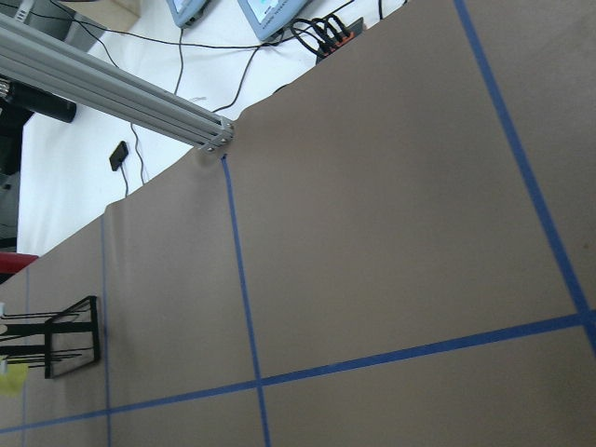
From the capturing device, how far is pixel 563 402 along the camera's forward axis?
35.5cm

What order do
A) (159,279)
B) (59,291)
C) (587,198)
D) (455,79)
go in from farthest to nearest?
(59,291) > (159,279) > (455,79) > (587,198)

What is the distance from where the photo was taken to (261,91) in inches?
30.54

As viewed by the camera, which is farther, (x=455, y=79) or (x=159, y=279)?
(x=159, y=279)

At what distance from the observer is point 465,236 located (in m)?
0.429

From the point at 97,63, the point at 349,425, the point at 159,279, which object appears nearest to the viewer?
the point at 349,425

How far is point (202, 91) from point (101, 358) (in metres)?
0.569

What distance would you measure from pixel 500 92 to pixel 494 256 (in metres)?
0.159

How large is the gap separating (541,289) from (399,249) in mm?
144

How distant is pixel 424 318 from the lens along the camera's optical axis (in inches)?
17.66

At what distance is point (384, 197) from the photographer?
49.2 cm

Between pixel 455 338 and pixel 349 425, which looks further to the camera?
pixel 349 425

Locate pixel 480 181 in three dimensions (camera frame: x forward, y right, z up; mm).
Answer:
(424, 179, 40)

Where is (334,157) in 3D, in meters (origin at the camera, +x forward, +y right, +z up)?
(0.540, 0.046, 0.080)

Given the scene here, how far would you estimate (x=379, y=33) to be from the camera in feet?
1.702

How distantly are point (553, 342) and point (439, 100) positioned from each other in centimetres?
26.1

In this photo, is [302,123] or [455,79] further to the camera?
[302,123]

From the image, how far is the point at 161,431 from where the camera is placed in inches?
27.32

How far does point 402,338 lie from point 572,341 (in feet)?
0.519

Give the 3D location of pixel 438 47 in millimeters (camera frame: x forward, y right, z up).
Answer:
(466, 152, 190)

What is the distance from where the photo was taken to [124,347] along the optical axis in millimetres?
790

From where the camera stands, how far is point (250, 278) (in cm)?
61.2

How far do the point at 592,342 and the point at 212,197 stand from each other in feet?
1.705
